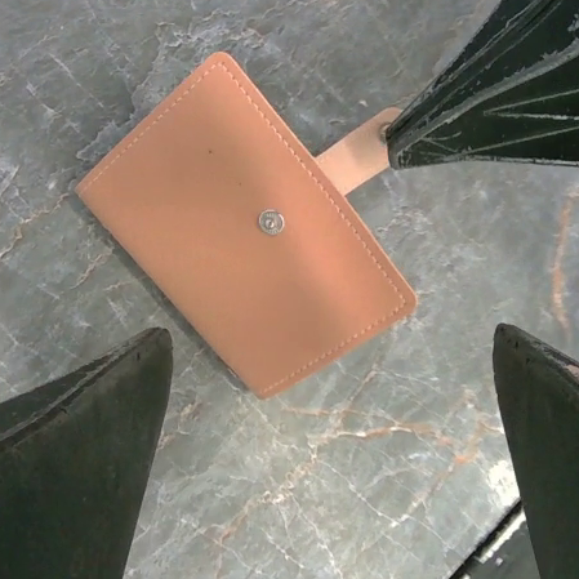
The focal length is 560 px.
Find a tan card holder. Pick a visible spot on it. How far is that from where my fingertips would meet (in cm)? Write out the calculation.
Where the fingertips would meet: pixel (330, 341), depth ≈ 14.9 cm
Tan card holder: pixel (253, 245), depth ≈ 19.0 cm
Ahead = object depth - fingertip depth = 19.0 - 14.9 = 4.1 cm
Right of the fingertips ≈ -2.7 cm
Down from the fingertips ≈ -2.7 cm
Distance = √(ahead² + right² + down²) = √(4.1² + (-2.7)² + (-2.7)²) = 5.6 cm
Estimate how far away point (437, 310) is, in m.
0.279
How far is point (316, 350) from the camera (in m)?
0.200
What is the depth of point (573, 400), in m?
0.099
